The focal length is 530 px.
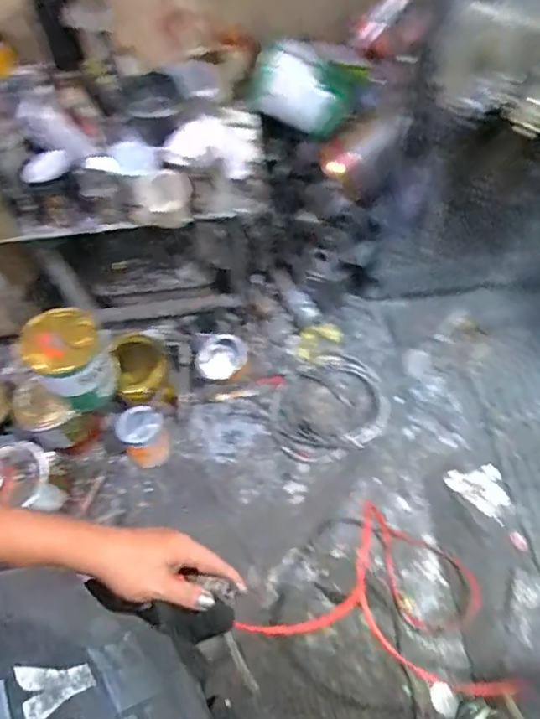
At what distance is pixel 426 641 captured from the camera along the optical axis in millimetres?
1266

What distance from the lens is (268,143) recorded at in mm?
1401

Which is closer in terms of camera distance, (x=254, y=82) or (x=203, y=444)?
(x=254, y=82)

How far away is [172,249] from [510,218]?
92.4cm

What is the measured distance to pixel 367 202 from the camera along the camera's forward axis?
1.395 metres

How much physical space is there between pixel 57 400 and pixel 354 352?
84.4 cm

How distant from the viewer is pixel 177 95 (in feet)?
3.667

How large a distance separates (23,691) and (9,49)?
1319 mm

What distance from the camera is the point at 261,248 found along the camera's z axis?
1531mm

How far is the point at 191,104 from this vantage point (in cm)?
114.1

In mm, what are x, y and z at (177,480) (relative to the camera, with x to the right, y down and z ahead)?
(-255, 334, 1467)

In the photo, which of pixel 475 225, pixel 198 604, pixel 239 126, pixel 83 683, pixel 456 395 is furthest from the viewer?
pixel 456 395

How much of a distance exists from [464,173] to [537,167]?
0.810ft

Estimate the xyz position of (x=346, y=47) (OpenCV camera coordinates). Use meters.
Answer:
(0.197, -0.802, 1.368)

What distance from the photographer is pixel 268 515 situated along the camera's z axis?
142.1 centimetres

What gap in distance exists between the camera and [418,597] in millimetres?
1273

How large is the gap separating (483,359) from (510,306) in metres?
0.287

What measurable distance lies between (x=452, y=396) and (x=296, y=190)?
29.02 inches

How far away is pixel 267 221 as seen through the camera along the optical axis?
4.871ft

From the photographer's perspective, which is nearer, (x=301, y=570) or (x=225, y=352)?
(x=301, y=570)

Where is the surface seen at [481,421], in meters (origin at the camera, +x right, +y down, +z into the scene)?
(0.593, 0.173, 1.492)

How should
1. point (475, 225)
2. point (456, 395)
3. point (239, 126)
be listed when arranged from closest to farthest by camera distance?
1. point (239, 126)
2. point (475, 225)
3. point (456, 395)

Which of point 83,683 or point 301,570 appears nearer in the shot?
point 83,683
